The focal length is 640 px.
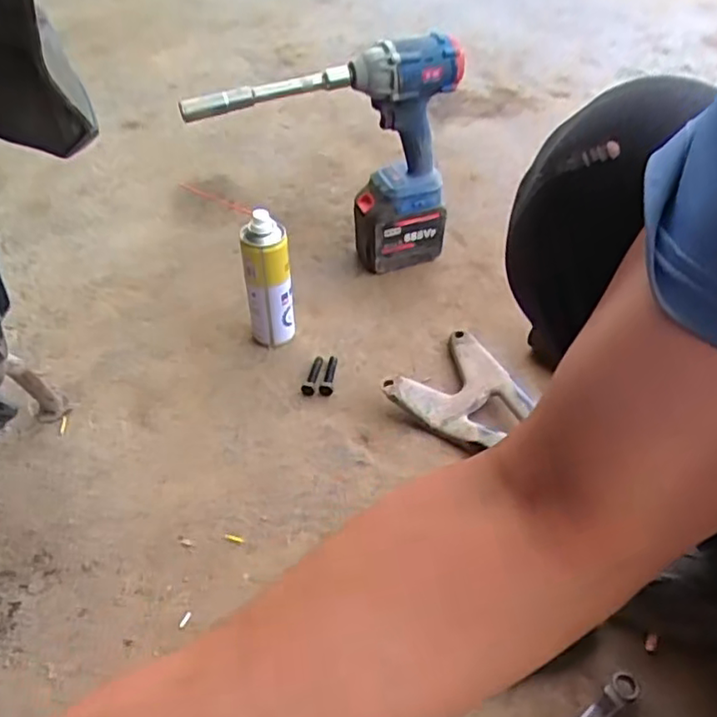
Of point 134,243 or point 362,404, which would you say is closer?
point 362,404

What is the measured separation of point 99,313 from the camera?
2.832 feet

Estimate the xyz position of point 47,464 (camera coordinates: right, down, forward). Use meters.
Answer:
(-0.326, 0.111, 0.669)

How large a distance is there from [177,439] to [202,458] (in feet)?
0.14

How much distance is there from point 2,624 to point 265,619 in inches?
15.00

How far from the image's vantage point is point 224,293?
2.744 feet

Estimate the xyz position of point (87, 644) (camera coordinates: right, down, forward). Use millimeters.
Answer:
(-225, 237, 530)

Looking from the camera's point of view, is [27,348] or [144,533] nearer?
[144,533]

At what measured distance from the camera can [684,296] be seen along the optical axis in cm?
21.9

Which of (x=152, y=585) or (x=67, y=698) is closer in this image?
(x=67, y=698)

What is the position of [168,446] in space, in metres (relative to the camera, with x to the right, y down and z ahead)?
(-0.205, 0.095, 0.690)

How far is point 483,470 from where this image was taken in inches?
11.72

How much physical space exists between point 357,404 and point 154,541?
257mm

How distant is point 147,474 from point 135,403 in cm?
10.8

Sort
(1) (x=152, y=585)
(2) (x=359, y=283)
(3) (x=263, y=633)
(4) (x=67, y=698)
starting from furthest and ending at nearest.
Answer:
(2) (x=359, y=283), (1) (x=152, y=585), (4) (x=67, y=698), (3) (x=263, y=633)

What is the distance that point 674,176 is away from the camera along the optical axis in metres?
0.24

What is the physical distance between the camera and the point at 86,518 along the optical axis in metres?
0.62

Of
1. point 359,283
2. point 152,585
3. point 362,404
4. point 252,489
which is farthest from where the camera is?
point 359,283

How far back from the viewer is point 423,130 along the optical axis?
2.693ft

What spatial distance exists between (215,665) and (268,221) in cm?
50.4

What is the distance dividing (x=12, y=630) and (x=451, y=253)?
701 millimetres

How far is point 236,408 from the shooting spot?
0.73 meters

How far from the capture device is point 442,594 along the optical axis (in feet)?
0.91
